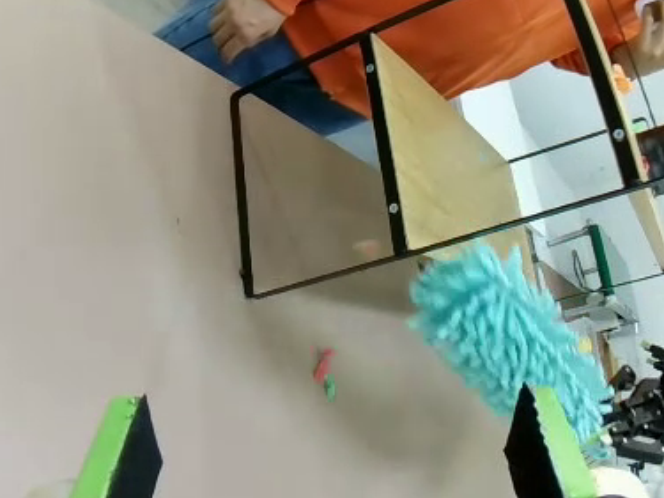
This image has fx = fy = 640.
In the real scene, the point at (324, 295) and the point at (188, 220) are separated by 20cm, point to point.
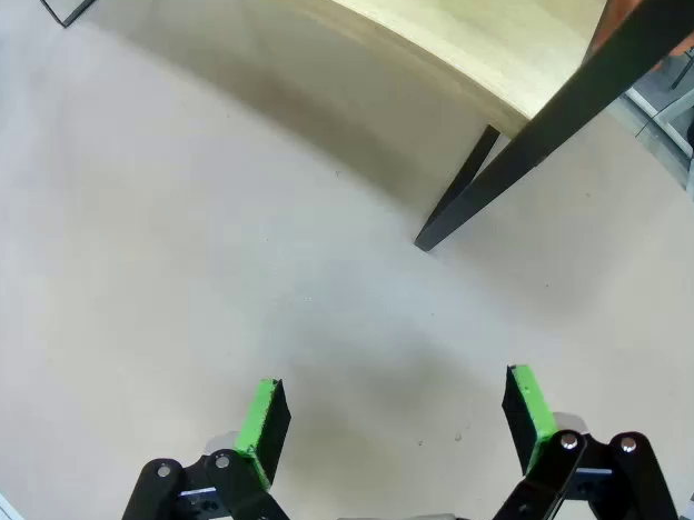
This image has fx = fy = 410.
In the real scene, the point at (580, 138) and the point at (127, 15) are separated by 39cm, point to point.
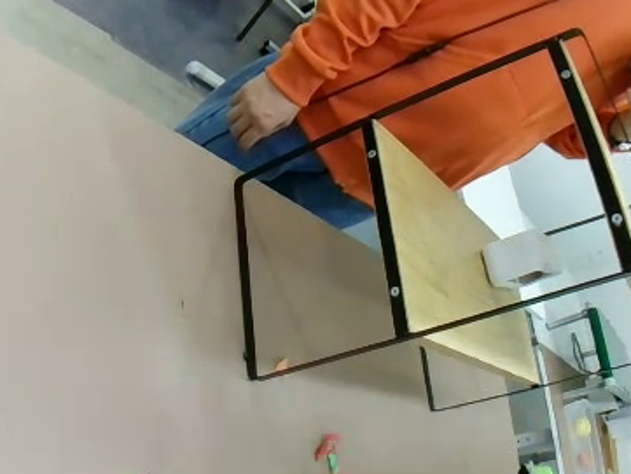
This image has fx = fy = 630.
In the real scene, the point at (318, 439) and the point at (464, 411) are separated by 45cm, point to point.
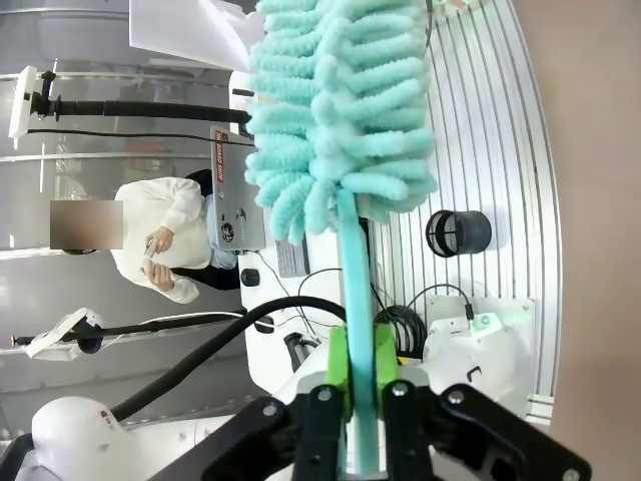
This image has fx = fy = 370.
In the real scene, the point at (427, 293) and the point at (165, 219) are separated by 106cm, point to point.
